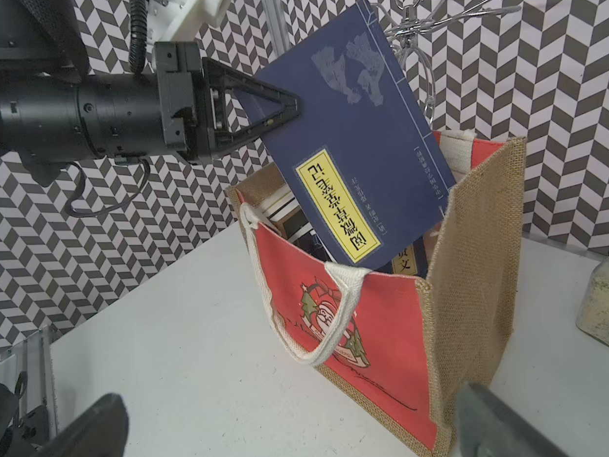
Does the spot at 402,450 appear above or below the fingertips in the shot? below
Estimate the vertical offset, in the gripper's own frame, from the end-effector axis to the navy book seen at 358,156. 0.6 centimetres up
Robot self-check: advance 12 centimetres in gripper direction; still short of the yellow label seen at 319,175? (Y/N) Y
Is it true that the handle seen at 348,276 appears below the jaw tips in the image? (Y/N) N
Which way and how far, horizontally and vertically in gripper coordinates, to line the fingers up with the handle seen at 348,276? 5.6 centimetres right, then 4.7 centimetres down
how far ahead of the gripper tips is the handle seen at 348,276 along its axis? 12.5 centimetres
